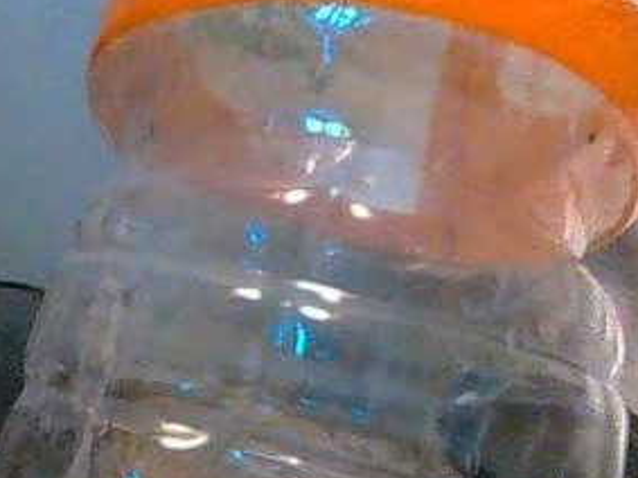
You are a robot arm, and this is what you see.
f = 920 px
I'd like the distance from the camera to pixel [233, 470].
around 67 mm
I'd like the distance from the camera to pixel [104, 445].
around 66 mm
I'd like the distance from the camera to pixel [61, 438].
around 67 mm
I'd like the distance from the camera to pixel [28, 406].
around 70 mm
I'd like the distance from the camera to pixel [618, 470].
around 73 mm
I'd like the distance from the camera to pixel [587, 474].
around 70 mm
